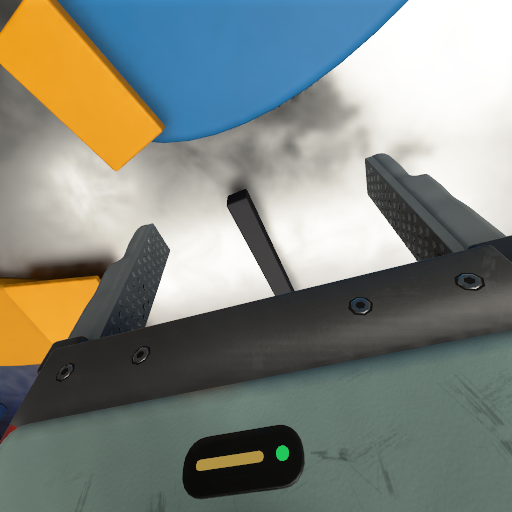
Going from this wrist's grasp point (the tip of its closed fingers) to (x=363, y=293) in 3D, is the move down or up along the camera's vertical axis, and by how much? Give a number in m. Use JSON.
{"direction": "down", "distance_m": 0.033}

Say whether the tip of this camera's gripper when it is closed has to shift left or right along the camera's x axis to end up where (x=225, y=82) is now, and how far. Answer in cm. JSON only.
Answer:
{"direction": "left", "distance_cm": 2.1}

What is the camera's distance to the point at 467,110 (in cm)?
22.9

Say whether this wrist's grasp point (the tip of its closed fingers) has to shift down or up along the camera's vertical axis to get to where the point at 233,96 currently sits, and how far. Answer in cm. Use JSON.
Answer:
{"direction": "up", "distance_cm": 8.3}

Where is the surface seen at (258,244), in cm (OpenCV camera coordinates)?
(0.2, -1.1, 28.0)

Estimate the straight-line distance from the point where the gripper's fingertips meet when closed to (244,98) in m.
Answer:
0.094

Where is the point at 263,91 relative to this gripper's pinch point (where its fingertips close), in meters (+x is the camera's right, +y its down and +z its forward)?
(0.004, -0.086, 0.042)

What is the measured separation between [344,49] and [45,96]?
0.623 feet

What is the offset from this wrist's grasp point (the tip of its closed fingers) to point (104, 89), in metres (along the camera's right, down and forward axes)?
(-0.095, -0.079, 0.028)

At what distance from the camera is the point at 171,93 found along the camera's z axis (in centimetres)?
19.2

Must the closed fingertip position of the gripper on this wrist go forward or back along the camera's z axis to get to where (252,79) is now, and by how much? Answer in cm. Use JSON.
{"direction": "forward", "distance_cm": 3.8}

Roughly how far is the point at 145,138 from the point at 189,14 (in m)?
0.077

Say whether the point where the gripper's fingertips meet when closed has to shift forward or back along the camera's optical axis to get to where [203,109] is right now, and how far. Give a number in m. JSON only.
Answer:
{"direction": "forward", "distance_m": 0.048}

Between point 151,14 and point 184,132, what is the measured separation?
0.216 feet

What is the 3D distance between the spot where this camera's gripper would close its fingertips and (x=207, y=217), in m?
0.140

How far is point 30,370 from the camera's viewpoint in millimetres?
437

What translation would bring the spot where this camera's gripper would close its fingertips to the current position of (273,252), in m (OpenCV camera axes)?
(0.017, 0.021, 0.138)

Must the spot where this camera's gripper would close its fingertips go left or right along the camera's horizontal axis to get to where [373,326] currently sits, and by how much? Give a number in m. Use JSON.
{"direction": "right", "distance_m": 0.021}

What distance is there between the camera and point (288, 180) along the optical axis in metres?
0.261

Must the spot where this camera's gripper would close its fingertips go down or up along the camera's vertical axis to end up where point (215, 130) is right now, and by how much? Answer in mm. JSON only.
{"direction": "up", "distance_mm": 66}
